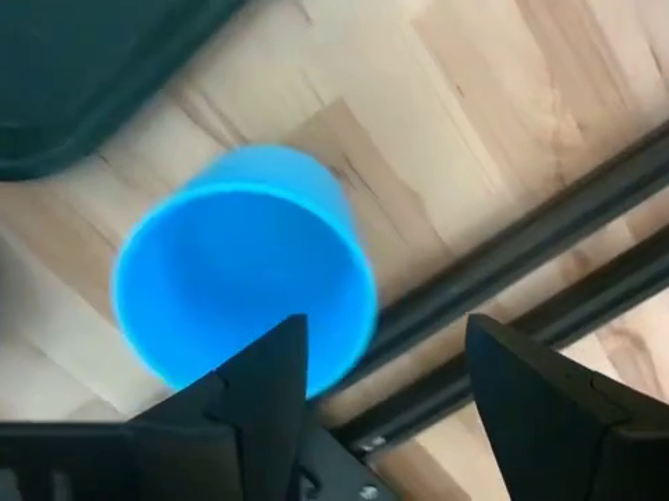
Work out how far the point at (434, 155) is from the cup near (245, 265). Somewhere around 112 millimeters.
What's the distance to the cup near (245, 265) from the camera position? Looks like 239 millimeters.
Checking: how far is the point at (425, 57) from my camera right now? It's about 209 millimeters away.
Estimate the distance from the camera to the point at (29, 253). About 237 millimeters.
